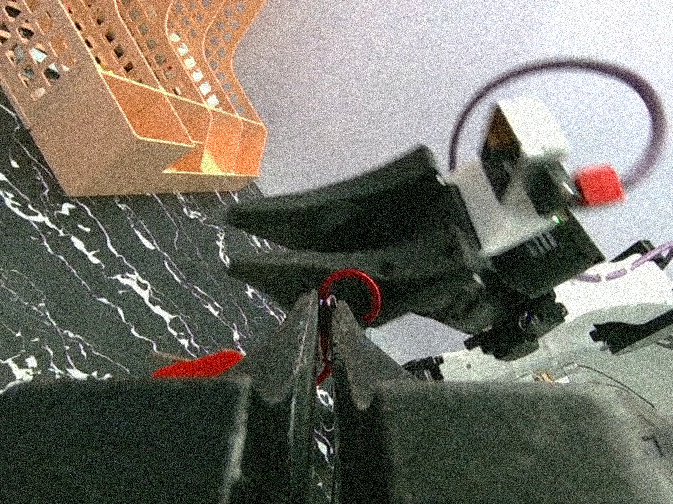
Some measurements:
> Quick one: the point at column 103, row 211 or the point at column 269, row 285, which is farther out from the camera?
point at column 103, row 211
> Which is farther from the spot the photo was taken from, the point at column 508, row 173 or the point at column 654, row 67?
point at column 654, row 67
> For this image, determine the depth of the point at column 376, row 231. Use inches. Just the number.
9.8
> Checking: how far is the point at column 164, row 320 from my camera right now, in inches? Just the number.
14.7
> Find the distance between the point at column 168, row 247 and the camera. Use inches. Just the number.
17.0
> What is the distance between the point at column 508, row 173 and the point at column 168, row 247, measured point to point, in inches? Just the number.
13.5
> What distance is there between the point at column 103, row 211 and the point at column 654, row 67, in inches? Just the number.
30.7
